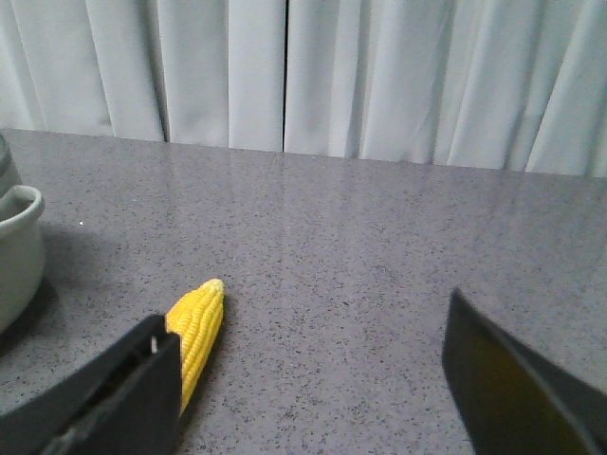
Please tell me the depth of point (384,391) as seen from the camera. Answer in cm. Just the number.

37.1

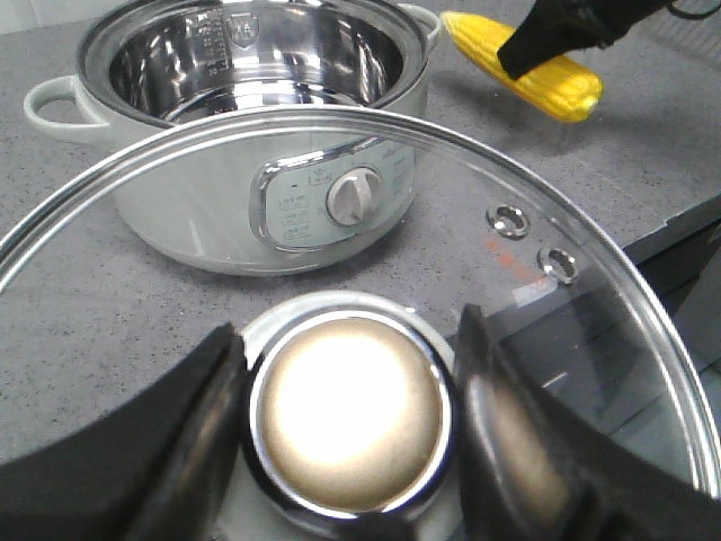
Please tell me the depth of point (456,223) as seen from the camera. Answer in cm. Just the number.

46.7

